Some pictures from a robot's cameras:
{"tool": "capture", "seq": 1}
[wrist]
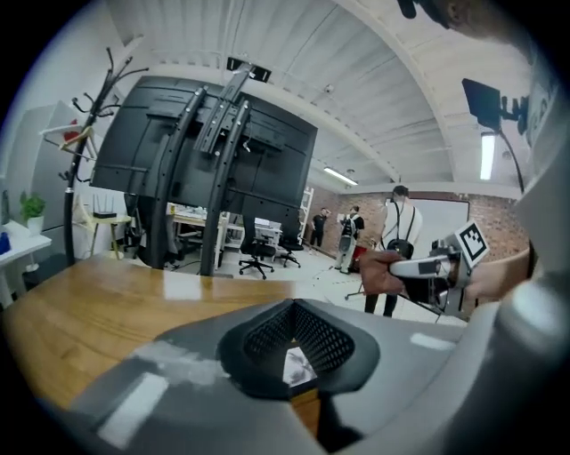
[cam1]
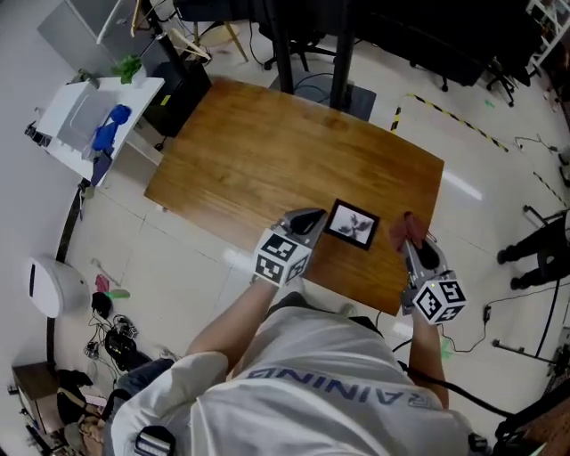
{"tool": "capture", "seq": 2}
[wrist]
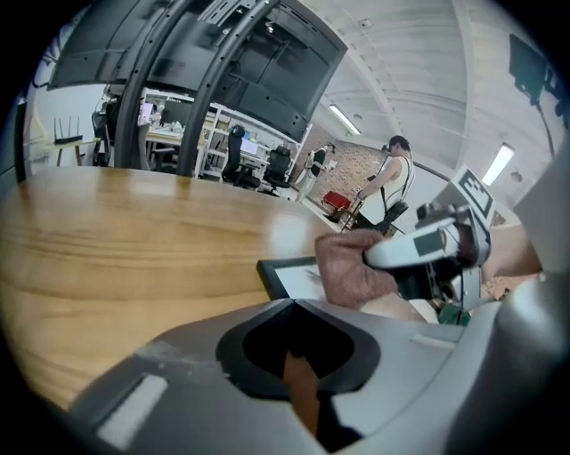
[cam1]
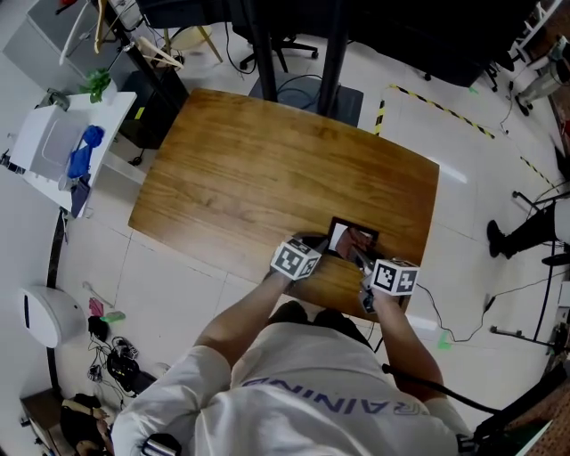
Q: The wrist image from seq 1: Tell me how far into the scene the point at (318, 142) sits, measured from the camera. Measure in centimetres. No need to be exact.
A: 267 centimeters
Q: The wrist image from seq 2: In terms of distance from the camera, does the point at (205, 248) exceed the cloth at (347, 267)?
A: yes
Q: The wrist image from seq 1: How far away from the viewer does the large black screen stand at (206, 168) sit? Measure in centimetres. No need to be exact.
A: 50 centimeters
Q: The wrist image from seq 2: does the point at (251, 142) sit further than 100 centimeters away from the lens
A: yes
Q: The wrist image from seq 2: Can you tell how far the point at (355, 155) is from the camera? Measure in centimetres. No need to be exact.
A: 339 centimeters
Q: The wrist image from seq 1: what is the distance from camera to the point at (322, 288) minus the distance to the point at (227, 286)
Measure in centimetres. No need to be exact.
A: 180 centimeters
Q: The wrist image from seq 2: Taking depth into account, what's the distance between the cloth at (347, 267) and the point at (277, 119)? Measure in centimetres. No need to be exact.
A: 60 centimeters
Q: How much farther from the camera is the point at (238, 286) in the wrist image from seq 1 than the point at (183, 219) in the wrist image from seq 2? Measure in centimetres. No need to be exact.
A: 29 centimeters
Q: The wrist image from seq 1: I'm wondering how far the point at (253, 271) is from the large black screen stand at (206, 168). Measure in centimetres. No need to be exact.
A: 209 centimeters
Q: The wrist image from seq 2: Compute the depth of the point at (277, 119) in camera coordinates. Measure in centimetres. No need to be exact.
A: 45 centimeters
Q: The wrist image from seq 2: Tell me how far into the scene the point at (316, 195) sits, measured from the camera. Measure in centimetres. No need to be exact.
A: 435 centimeters
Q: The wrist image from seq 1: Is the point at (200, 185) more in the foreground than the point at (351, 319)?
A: no
